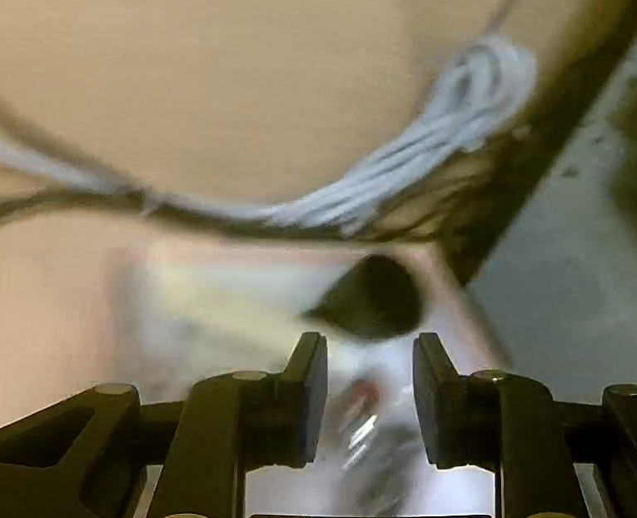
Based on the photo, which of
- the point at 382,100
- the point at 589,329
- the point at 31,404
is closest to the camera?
the point at 31,404

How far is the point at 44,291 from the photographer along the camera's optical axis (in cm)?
33.7

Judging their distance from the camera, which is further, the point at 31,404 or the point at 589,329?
the point at 589,329

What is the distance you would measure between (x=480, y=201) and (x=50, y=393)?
311mm

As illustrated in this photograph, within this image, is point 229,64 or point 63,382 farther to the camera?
point 229,64

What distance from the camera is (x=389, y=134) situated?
421mm

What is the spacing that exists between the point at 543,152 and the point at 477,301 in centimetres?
11.0

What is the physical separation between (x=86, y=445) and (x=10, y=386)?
25.0 centimetres

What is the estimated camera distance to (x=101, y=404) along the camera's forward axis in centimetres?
8.9

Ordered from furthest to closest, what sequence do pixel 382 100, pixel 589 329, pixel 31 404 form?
pixel 382 100 → pixel 589 329 → pixel 31 404

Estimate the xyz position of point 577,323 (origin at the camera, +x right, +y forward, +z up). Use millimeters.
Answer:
(150, 341, -40)

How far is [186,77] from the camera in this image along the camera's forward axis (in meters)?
0.341

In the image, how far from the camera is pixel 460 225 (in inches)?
17.58

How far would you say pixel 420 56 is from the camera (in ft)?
1.250

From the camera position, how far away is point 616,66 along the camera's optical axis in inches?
12.28

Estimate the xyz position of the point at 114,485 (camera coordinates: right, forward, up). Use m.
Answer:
(-0.028, 0.078, -0.031)

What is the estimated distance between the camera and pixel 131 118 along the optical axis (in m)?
0.349

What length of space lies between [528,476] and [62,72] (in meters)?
0.320

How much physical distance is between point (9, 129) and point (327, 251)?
0.198m

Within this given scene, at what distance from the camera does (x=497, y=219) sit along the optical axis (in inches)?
15.57

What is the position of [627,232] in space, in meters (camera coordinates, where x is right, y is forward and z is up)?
(0.178, 0.331, 0.012)

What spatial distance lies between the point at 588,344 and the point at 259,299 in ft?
0.619

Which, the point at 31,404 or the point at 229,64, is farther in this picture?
the point at 229,64
